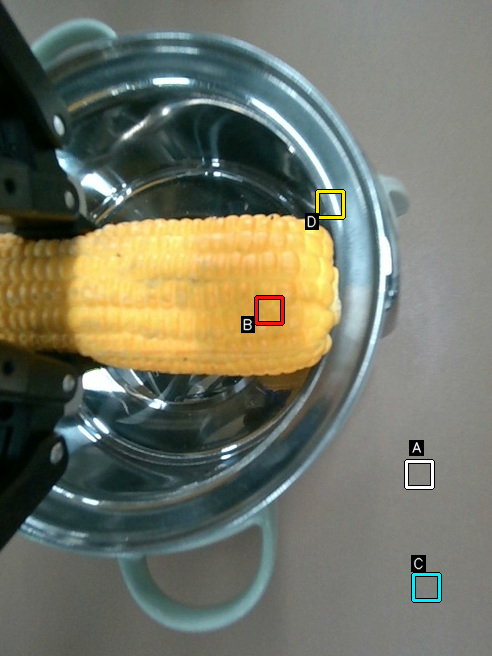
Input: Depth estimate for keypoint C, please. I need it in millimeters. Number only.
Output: 248
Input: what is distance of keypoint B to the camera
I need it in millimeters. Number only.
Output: 115
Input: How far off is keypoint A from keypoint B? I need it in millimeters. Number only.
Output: 204
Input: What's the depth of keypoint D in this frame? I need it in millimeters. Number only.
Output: 147
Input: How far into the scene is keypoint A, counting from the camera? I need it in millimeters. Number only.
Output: 258
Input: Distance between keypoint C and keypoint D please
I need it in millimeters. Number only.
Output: 247
